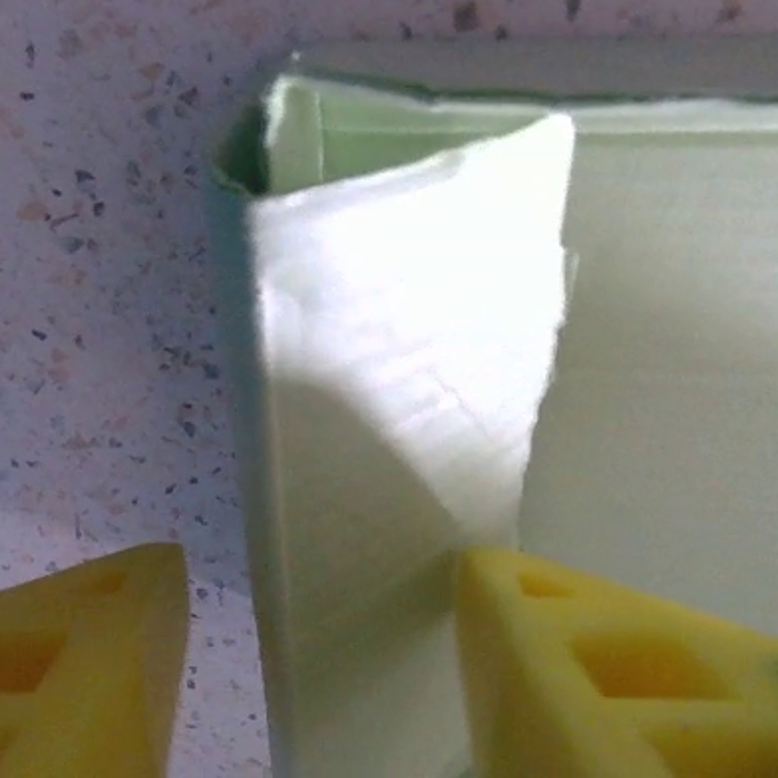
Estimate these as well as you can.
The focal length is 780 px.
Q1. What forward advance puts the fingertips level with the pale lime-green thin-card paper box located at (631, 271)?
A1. 0.9 in.

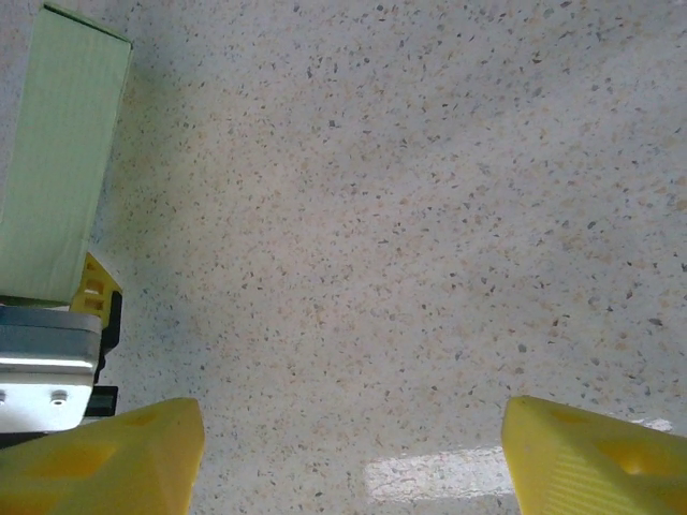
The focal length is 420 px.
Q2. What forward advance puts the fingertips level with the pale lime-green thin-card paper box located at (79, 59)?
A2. 6.1 in.

